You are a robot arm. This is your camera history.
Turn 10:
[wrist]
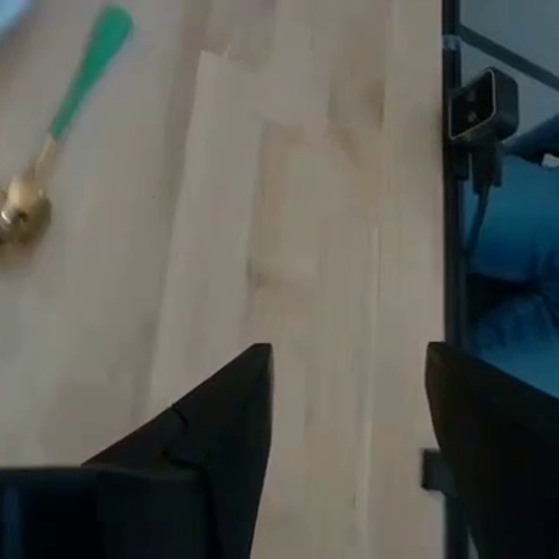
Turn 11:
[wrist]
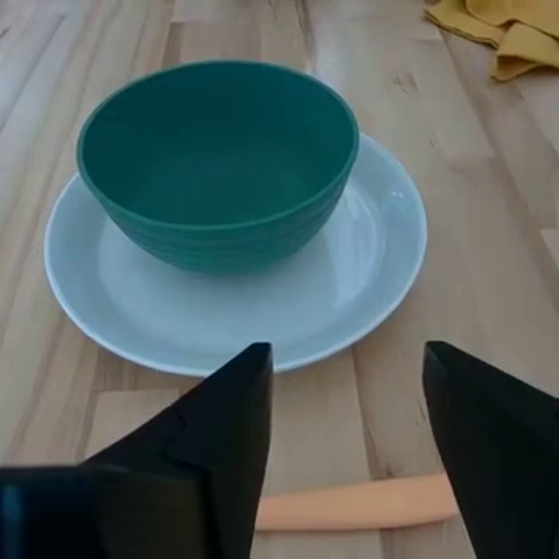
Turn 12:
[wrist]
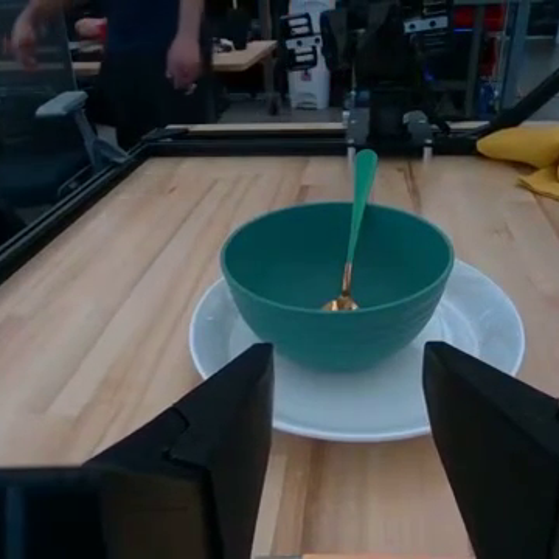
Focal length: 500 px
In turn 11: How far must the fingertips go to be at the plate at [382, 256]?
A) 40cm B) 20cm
B
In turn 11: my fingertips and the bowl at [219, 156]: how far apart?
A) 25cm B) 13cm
A
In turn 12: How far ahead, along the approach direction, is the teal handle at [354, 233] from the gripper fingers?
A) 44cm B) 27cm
B
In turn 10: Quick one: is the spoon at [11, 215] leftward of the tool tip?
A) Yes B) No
A
